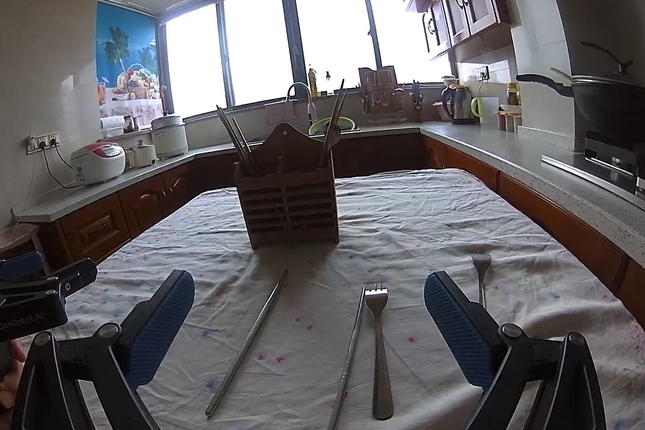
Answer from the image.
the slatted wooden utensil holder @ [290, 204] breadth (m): 0.145
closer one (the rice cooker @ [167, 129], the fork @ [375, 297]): fork
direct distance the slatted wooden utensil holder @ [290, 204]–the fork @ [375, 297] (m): 0.198
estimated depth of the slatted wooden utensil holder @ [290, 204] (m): 0.409
